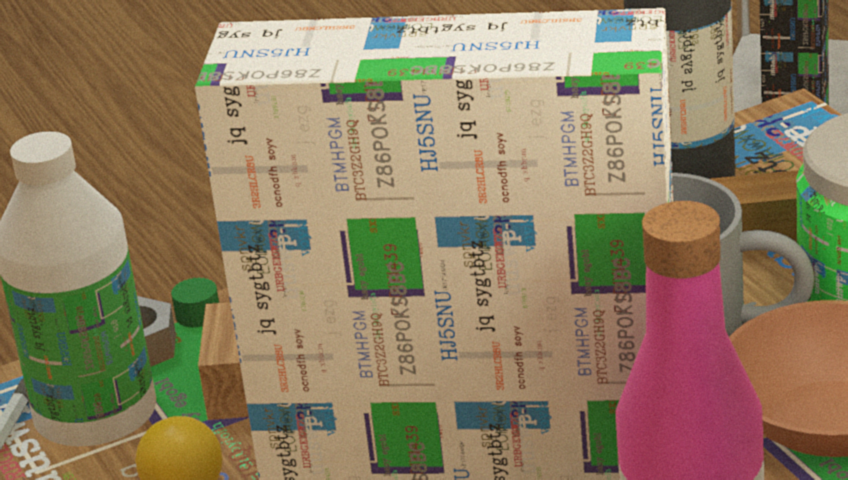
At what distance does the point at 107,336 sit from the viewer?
1206 millimetres

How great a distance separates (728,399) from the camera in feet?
3.14

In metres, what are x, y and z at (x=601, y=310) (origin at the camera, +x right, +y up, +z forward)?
(0.074, -0.029, 0.996)

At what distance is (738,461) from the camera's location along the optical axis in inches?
37.99

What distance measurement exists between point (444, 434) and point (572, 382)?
0.06m

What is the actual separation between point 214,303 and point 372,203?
0.35 m

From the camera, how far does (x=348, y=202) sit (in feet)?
3.22

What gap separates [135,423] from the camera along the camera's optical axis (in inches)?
48.85

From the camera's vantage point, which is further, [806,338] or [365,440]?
[806,338]

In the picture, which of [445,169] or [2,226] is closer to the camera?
[445,169]

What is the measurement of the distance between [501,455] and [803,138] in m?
0.46

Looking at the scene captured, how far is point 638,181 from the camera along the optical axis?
3.151ft

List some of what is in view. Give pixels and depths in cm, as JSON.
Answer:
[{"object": "block", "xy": [221, 365], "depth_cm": 122.5}]

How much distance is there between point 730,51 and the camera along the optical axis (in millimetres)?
1343

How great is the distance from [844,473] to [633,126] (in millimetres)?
290

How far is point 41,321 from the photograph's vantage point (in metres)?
1.20

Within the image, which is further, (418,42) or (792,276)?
(792,276)

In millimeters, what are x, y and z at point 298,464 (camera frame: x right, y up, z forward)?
(-56, -99, 1058)
